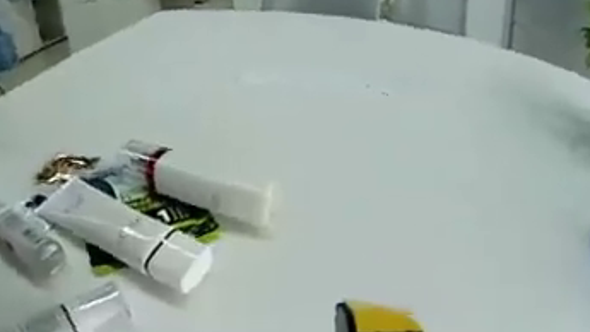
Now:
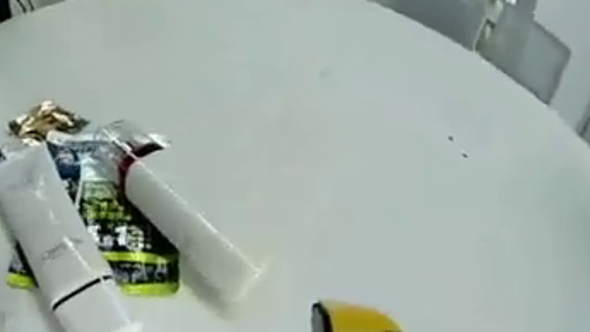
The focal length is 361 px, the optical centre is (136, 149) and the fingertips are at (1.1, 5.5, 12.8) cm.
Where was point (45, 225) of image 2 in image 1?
[108, 223]
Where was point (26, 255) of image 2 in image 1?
[102, 248]
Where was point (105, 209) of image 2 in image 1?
[143, 205]
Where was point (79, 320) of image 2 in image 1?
[168, 263]
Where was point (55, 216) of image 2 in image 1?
[112, 216]
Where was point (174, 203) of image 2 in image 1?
[196, 178]
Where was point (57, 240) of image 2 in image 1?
[120, 231]
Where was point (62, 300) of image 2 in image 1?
[148, 259]
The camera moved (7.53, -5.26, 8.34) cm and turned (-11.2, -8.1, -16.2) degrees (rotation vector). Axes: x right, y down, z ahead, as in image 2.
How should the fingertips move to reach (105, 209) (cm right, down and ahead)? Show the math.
In image 1: (143, 205)
Lens distortion: small
Without the rotation = (143, 205) rotated by (11.2, 8.1, 16.2) degrees = (188, 142)
Parallax in x = 188 - 105 = 83 px
Pixels from centre = 188 - 136 = 52 px
Depth = (focal length × move right - pixels from centre × move ahead) / parallax = (361 × 7.53 - 52 × 8.34) / 83 = (2718.33 - 433.68) / 83 = 2284.65 / 83 = 27.5 cm
Right of the camera ≈ -2.5 cm
Down from the camera ≈ 4.7 cm
Offset = (right, down, depth) - fingertips = (-2.5, 4.7, 27.5) - (1.1, 5.5, 12.8) = (-3.6, -0.8, 14.7) cm
Between the fingers? no
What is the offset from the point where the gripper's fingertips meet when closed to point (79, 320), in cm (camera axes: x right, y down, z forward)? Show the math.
In image 1: (168, 263)
Lens distortion: too large to triangulate
Depth by eye ≈ 18.1 cm
Right of the camera ≈ -3.2 cm
Down from the camera ≈ 9.4 cm
Offset = (right, down, depth) - fingertips = (-3.2, 9.4, 18.1) - (1.1, 5.5, 12.8) = (-4.3, 3.9, 5.3) cm
Between the fingers? no
